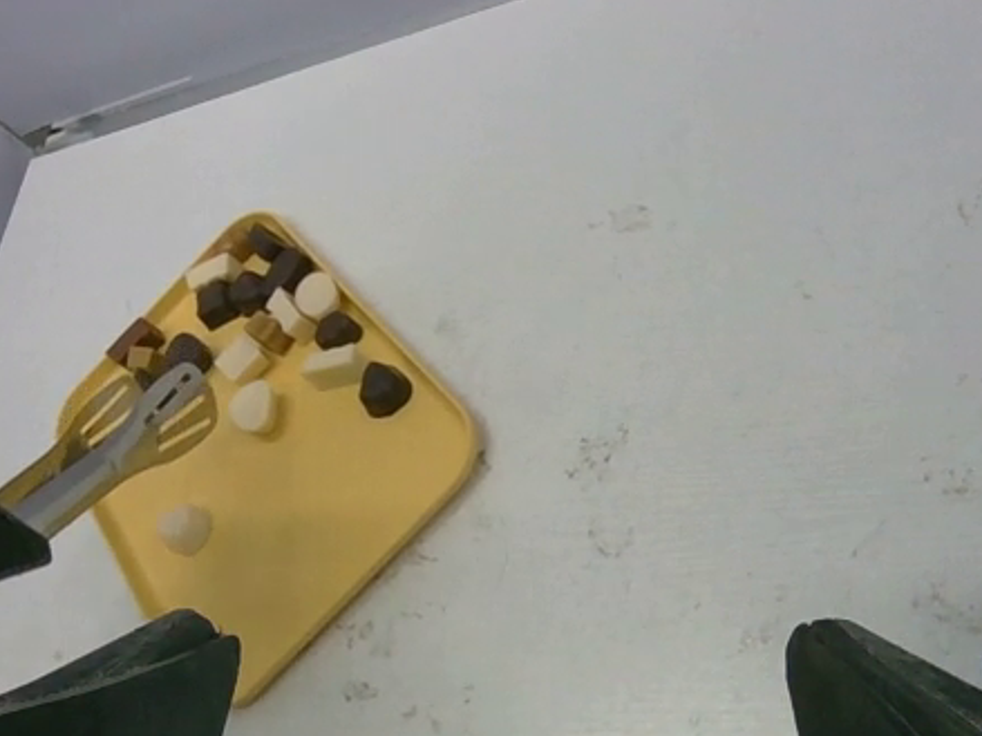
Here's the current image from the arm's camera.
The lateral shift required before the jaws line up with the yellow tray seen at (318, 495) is 0.116 metres to the left.
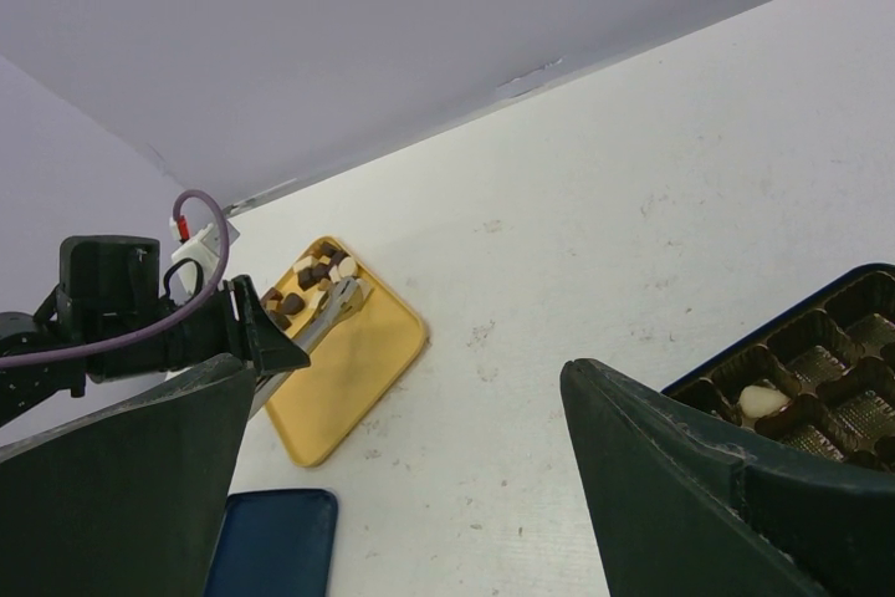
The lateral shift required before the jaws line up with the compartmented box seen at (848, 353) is 0.303 metres to the right.
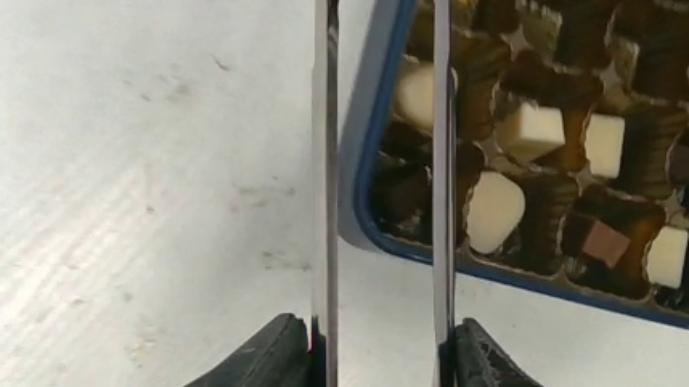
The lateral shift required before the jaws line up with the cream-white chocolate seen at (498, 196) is 0.045 metres to the right.
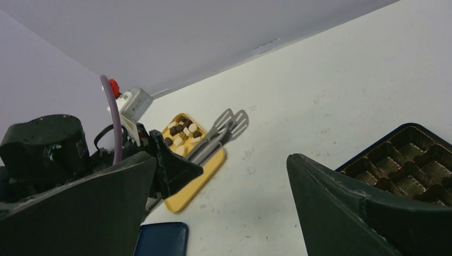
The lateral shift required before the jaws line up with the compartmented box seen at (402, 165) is 0.284 metres to the right.
